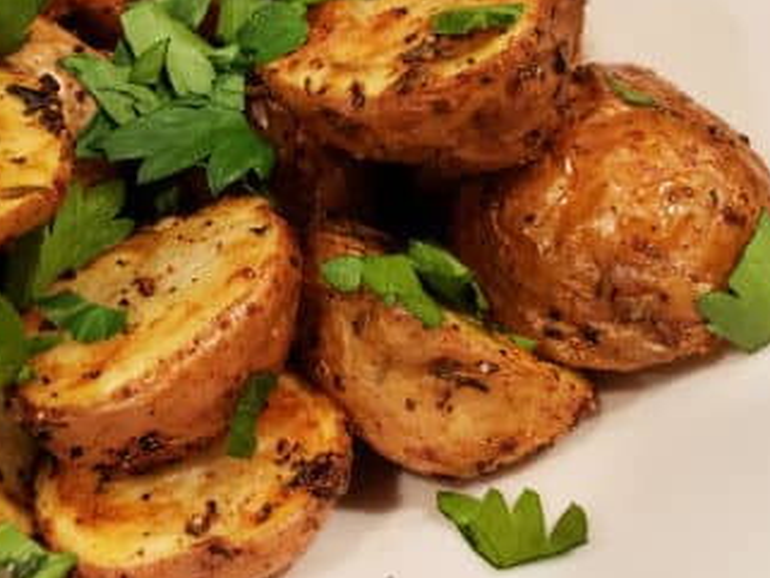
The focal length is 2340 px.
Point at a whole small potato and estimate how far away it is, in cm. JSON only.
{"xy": [617, 226], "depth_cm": 29.6}
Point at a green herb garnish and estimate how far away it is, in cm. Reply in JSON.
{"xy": [514, 526], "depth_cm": 28.9}
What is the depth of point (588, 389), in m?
0.30
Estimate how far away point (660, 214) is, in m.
0.29
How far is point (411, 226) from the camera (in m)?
0.33
